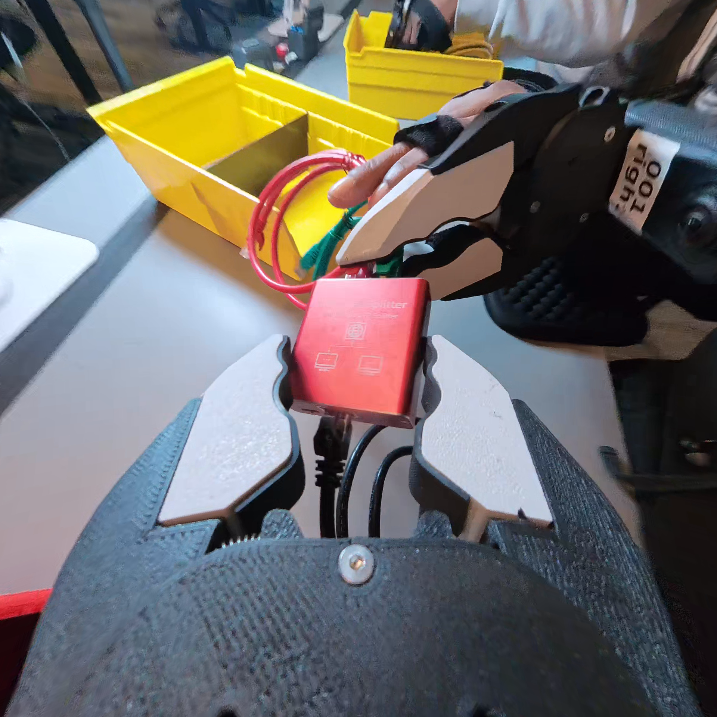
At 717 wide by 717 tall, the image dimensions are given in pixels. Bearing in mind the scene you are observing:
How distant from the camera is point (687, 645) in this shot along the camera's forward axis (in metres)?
0.205

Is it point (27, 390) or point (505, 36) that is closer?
point (27, 390)

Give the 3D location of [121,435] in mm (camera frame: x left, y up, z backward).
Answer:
(210, -68, -267)

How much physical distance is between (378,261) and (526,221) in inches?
3.29

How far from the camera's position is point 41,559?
0.726 feet

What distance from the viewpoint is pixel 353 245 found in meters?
0.143

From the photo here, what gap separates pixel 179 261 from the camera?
371mm

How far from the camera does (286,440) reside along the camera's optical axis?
3.01 inches

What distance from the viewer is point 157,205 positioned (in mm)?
421

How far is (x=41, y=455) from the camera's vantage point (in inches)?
10.08

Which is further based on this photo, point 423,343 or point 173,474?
point 423,343

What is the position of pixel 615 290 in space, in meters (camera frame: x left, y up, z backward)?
(-0.300, 0.079, -0.351)

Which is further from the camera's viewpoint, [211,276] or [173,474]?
[211,276]

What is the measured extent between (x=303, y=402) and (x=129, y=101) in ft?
1.544

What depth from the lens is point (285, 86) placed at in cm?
40.2

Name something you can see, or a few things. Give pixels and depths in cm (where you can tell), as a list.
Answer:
- yellow divided bin (175, 134): 41.4 cm
- red switch (361, 350): 12.3 cm
- looped red cord (268, 216)
- grey table (134, 369): 29.9 cm

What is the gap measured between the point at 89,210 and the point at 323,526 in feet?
1.743

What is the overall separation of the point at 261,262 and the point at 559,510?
1.266 ft
